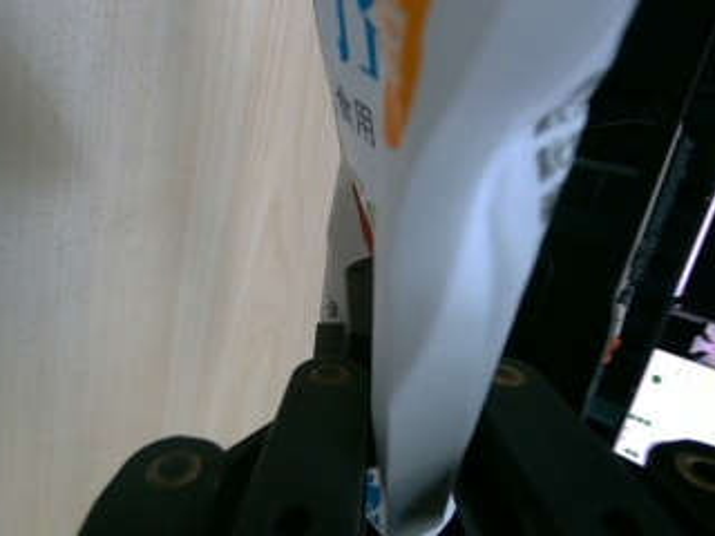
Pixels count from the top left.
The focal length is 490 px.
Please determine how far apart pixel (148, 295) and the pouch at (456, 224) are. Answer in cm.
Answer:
18.5
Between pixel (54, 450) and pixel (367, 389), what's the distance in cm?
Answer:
17.9
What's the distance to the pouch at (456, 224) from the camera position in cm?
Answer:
5.0
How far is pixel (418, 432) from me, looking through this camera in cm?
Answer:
6.5
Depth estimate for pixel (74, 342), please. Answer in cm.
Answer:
18.3
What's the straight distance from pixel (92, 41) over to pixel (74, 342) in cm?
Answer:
10.9
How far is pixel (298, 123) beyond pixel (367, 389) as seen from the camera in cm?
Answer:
17.7
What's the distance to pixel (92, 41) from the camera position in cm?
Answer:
15.7
